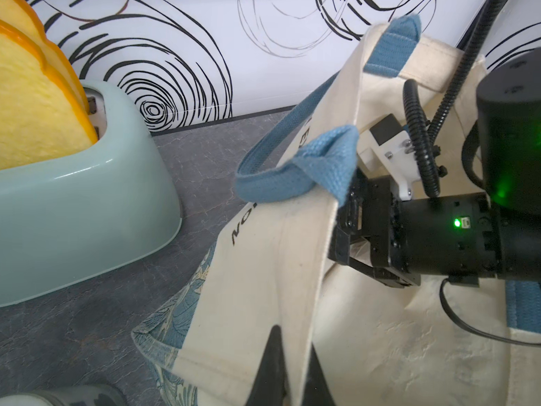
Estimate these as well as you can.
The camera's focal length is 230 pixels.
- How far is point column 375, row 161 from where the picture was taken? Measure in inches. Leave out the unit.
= 6.8
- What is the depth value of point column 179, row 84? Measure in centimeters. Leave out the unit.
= 42.9
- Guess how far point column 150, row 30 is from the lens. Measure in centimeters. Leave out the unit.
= 36.1
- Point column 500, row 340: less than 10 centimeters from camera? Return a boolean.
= false
